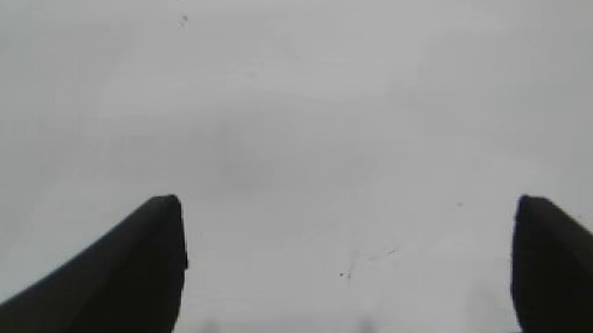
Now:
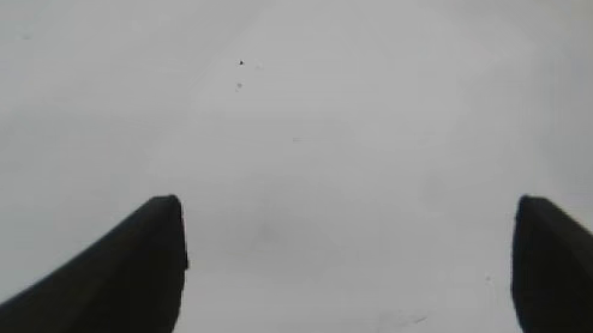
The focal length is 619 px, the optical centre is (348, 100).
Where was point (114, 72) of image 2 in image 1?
[45, 9]
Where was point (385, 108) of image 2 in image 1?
[346, 31]
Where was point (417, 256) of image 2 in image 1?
[387, 187]
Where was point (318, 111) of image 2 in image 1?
[274, 40]
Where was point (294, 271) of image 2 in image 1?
[261, 212]
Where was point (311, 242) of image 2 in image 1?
[277, 181]
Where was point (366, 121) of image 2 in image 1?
[326, 47]
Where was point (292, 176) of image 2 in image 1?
[251, 112]
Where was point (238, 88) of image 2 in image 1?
[185, 19]
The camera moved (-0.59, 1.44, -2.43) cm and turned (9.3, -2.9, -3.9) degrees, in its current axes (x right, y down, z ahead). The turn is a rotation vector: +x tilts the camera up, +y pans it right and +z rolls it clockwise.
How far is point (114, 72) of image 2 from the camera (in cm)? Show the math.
Same point in image 1: (45, 9)
Lens distortion: small
Corrected for the turn = (45, 9) rotated by (-9.3, 2.9, 3.9) degrees = (90, 92)
Parallax in x = 90 - 114 = -24 px
Pixels from centre = 90 - 348 = -258 px
Depth = (focal length * move right - pixels from centre * move ahead) / parallax = (619 * (-0.59) - (-258) * (-2.43)) / (-24) = (-365.21 - 626.94) / (-24) = -992.15 / (-24) = 41.3 cm
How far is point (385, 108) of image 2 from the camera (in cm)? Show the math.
Same point in image 1: (346, 31)
Lens distortion: small
Corrected for the turn = (346, 31) rotated by (-9.3, 2.9, 3.9) degrees = (379, 133)
Parallax in y = 133 - 108 = 25 px
Pixels from centre = 133 - 100 = 33 px
Depth = (focal length * move down - pixels from centre * move ahead) / parallax = (619 * 1.44 - 33 * (-2.43)) / 25 = (891.36 - (-80.19)) / 25 = 971.55 / 25 = 38.9 cm
